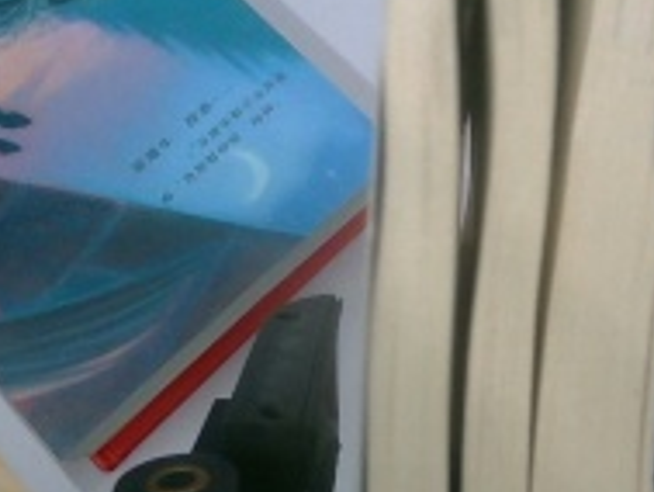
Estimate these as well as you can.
the surface at (545, 375) camera range - 2.4 inches
the surface at (510, 438) or the surface at (126, 164) in front - the surface at (510, 438)
depth reading for the surface at (458, 313) - 2.5 inches
